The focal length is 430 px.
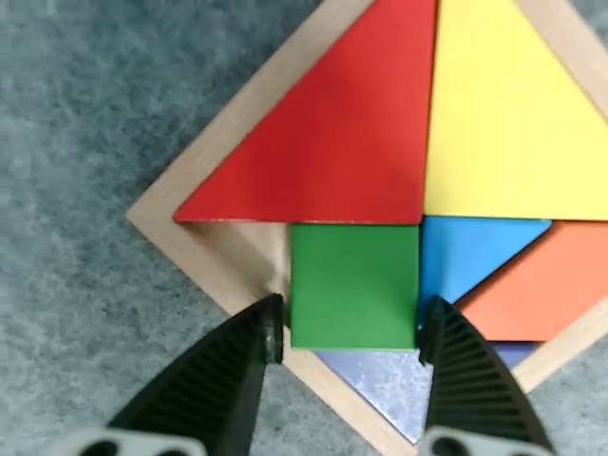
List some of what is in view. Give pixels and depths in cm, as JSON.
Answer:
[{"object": "green square", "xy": [353, 286], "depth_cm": 12.1}, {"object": "red triangle", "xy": [332, 142], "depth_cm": 11.3}, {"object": "yellow triangle", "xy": [503, 124], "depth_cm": 11.1}, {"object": "square wooden tray", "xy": [181, 238], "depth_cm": 12.3}]

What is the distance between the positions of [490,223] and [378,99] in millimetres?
45

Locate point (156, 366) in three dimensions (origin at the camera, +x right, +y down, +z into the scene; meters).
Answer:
(-0.052, 0.045, 0.141)

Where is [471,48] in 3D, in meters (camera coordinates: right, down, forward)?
(0.039, -0.045, 0.107)

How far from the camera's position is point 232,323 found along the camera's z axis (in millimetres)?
105

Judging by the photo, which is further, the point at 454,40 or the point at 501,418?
the point at 454,40

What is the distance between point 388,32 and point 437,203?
4.5cm

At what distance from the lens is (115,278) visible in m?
0.135

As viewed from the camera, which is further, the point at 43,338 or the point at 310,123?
the point at 43,338

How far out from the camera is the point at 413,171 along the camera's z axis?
0.114m

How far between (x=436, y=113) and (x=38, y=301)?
0.134 metres

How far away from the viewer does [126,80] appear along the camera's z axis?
4.80 inches

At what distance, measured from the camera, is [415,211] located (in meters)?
0.116

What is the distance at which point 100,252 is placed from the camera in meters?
0.134

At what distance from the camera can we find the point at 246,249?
130mm

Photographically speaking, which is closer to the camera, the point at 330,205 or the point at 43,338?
the point at 330,205

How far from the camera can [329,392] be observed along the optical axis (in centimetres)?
13.3

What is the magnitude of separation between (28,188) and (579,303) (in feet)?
0.542
